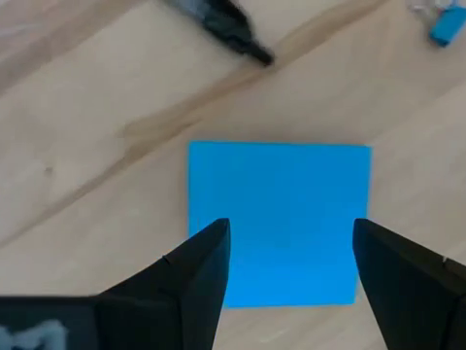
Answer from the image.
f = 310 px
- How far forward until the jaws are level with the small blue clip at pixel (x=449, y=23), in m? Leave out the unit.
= 0.046
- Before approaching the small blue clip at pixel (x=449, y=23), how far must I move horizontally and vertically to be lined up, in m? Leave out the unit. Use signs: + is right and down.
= (0.067, -0.070)
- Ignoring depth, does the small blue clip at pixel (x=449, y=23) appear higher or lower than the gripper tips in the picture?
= higher
